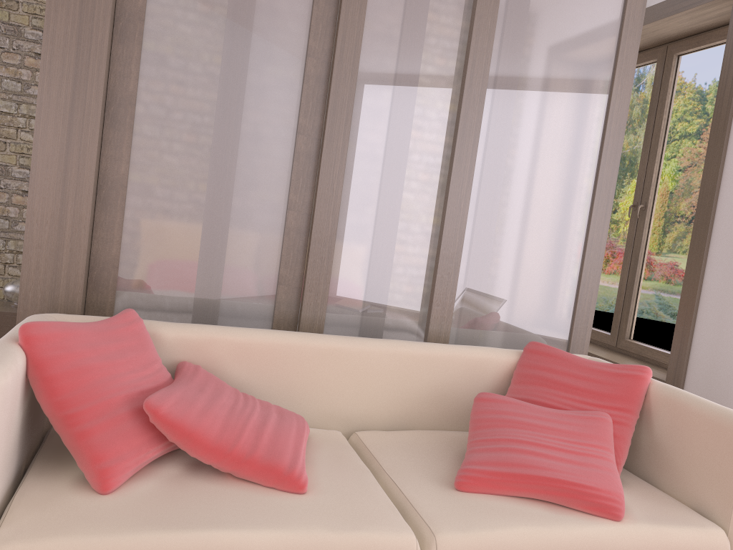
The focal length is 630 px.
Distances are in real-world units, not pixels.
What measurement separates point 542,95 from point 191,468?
79.4 inches

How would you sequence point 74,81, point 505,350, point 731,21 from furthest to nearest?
point 731,21 > point 505,350 > point 74,81

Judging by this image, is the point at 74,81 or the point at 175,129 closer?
the point at 74,81

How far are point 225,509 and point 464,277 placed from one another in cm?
148

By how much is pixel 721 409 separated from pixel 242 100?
1.98 metres

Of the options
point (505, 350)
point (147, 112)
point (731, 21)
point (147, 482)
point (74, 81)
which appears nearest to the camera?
point (147, 482)

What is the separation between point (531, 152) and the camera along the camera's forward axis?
2.71 meters

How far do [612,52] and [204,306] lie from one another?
2045 millimetres

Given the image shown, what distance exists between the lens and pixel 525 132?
2.69 m

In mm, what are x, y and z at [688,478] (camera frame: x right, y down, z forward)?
(1051, 661, 2068)

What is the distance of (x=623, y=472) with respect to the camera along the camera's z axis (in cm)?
225

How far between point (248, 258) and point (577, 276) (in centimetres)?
145

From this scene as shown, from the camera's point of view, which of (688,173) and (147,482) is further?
(688,173)

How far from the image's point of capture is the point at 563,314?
9.36 feet

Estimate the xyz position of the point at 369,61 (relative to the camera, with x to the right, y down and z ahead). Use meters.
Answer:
(0.01, -0.84, 2.51)

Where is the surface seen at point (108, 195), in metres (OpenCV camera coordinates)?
(-0.94, -0.29, 2.32)

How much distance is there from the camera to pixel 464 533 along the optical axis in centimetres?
163

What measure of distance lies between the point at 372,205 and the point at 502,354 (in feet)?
2.59

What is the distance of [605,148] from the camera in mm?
2801

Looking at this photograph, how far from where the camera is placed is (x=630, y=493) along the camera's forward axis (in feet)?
6.73

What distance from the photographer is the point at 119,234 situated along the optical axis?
2.35m

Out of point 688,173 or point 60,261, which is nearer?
point 60,261

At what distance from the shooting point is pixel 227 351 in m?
2.17
